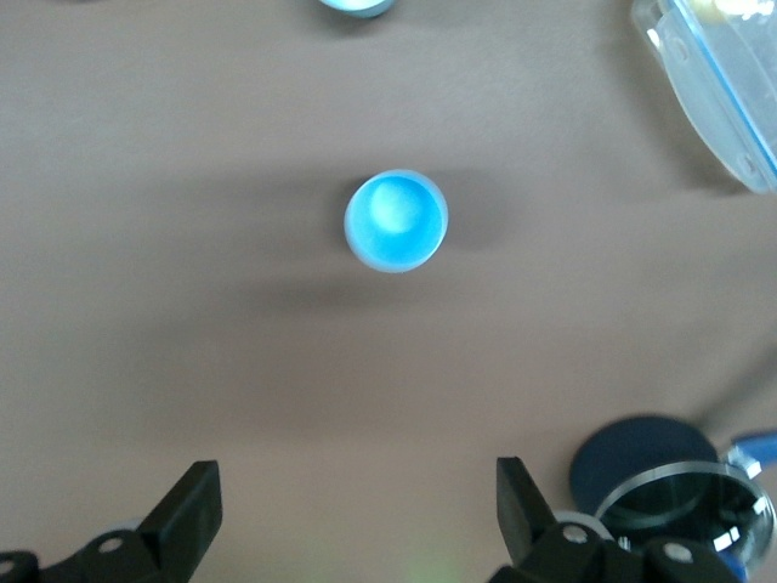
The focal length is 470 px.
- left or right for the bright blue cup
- right
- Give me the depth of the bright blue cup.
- 41.2 centimeters
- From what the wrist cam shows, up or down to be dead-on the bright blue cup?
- up
